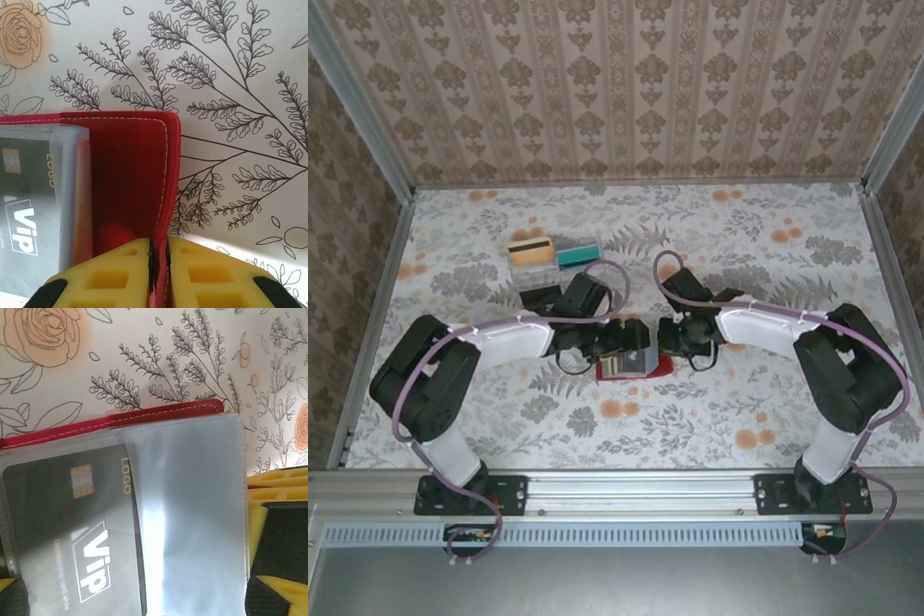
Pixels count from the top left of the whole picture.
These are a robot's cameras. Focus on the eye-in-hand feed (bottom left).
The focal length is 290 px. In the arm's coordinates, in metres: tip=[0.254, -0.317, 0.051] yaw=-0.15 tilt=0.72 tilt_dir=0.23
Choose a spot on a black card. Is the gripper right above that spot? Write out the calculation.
Black card: pixel (77, 559)
Where the gripper would land: (96, 563)
Offset right in the picture ≈ -0.008 m
Offset up in the picture ≈ 0.005 m
Picture right, in the arm's axes = (cos(yaw), sin(yaw)) = (cos(-0.15), sin(-0.15)) = (0.989, -0.149)
Picture up, in the arm's axes = (-sin(yaw), cos(yaw)) = (0.149, 0.989)
Move = offset right × picture right + offset up × picture up = -0.008 × (0.989, -0.149) + 0.005 × (0.149, 0.989) = (-0.007, 0.006) m
New position = tip + move = (0.254, -0.317) + (-0.007, 0.006) = (0.247, -0.311) m
Distance to move = √((-0.007)² + 0.006²) = 0.009 m
Lined up (within 0.02 m)? 0.009 < 0.02, so yes
